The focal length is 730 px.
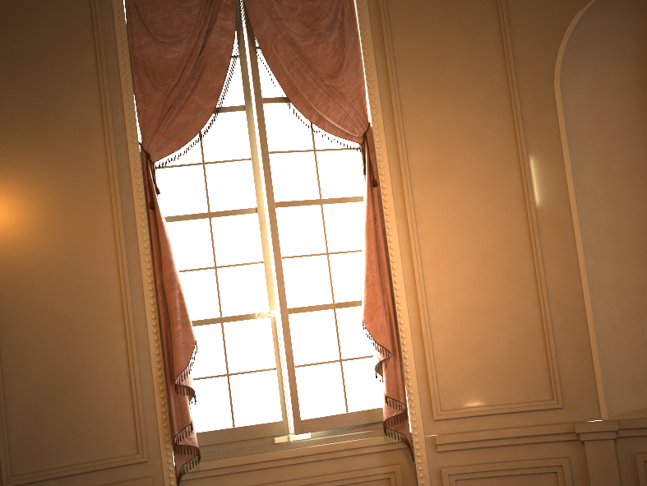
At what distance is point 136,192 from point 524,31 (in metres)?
2.31

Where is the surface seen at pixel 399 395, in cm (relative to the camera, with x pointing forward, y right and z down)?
(396, 42, 84)

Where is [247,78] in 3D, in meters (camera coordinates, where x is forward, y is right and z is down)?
(4.45, -0.45, -0.98)

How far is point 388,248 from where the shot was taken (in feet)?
13.5

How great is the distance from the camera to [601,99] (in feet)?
13.7

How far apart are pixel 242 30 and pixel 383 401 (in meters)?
2.36

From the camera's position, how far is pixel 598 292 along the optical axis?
3.92 meters

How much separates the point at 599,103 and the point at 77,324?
3127 mm

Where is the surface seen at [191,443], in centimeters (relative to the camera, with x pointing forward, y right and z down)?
(392, -72, 109)

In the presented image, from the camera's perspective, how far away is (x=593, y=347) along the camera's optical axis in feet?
12.4

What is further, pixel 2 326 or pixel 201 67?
pixel 201 67

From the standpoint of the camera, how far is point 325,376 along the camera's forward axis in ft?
13.7

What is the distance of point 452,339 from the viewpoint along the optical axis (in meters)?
4.01

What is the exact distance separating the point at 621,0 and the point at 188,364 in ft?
9.93

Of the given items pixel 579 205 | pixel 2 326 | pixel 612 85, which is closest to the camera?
pixel 2 326

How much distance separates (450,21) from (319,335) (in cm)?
193

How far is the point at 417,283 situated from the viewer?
160 inches

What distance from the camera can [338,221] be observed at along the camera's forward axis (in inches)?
171

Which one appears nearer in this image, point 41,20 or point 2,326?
point 2,326

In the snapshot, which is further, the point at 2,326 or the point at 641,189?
the point at 641,189

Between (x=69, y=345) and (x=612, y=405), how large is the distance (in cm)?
288

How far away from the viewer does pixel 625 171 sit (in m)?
4.13

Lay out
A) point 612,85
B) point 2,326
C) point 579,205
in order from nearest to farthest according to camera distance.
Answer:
point 2,326
point 579,205
point 612,85
